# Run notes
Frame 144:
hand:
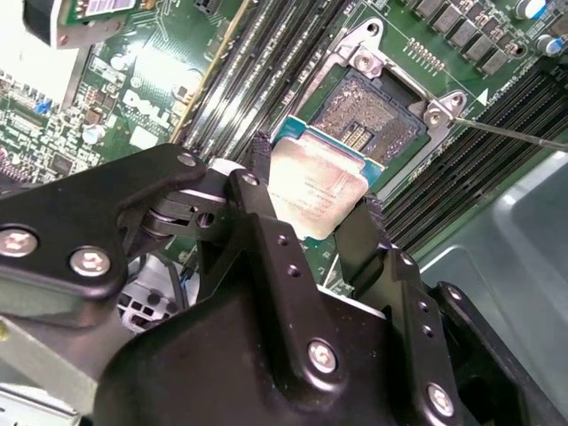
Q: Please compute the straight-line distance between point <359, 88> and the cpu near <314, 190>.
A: 6.3 cm.
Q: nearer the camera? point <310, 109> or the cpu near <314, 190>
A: The cpu near <314, 190>.
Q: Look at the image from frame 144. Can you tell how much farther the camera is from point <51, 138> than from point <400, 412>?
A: 13.6 cm.
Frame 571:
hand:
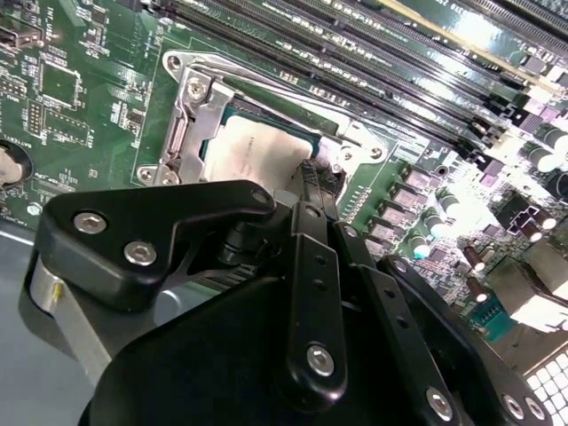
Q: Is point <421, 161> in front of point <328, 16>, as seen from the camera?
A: Nope.
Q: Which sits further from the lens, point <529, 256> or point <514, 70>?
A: Point <529, 256>.
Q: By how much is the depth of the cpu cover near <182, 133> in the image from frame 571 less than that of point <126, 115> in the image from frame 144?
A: 3.7 cm.
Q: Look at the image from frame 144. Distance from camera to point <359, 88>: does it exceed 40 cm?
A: Nope.
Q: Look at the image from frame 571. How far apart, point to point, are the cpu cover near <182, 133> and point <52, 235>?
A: 9.6 cm.
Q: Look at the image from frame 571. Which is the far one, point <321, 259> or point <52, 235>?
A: Point <321, 259>.
